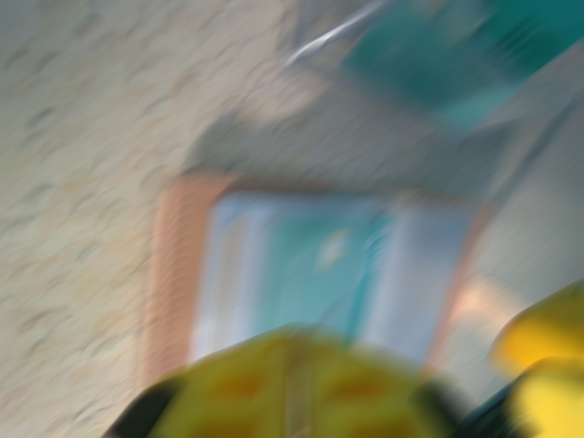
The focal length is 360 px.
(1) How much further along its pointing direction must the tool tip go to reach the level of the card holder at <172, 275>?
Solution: about 1.2 cm
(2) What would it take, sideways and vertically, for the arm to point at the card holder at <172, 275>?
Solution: 3.4 cm left / 1.5 cm up
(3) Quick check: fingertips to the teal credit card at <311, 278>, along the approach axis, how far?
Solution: about 2.7 cm
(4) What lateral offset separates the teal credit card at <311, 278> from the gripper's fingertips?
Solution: 0.5 cm right
